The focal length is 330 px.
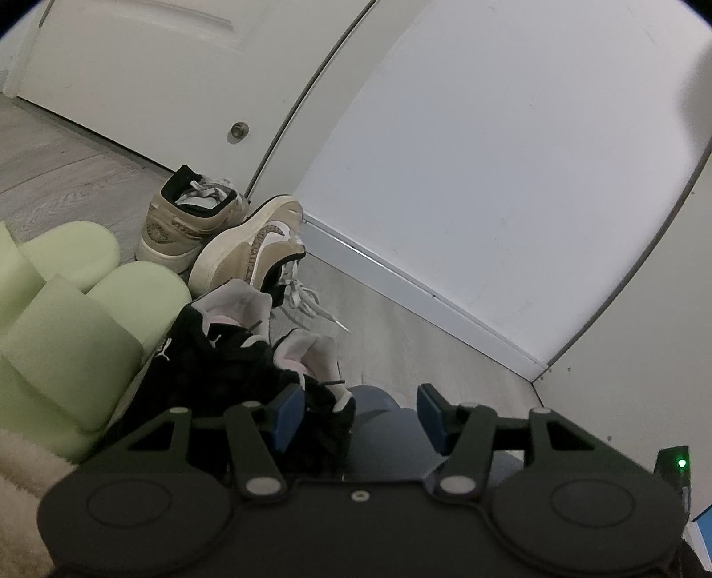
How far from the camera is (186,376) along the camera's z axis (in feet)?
0.565

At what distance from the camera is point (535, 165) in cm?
50.4

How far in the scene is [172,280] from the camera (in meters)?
0.288

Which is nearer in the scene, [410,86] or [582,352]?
[410,86]

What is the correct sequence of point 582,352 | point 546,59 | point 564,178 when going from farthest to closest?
point 582,352 > point 564,178 > point 546,59

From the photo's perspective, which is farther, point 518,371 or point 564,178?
point 518,371

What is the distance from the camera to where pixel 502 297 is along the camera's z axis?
647 mm

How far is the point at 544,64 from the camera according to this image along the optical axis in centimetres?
39.9

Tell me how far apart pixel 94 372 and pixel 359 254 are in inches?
19.07

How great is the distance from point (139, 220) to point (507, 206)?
1.987 feet

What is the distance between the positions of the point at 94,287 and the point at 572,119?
74.6cm

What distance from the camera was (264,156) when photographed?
49.4 centimetres

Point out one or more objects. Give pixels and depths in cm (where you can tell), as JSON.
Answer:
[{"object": "blue-grey slipper", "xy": [378, 423]}, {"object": "tan sneaker", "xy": [192, 222], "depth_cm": 31.5}, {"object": "black Puma sneaker", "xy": [223, 356]}, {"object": "white door", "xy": [134, 67], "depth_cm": 37.4}]

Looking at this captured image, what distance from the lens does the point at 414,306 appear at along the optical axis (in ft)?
2.122

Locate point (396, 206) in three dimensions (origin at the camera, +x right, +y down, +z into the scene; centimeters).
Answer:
(5.7, -17.4, 55.1)

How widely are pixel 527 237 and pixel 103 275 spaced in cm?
66.7

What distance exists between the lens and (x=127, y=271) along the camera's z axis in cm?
25.9

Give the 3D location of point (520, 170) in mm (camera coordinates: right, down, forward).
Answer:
(282, -246, 510)
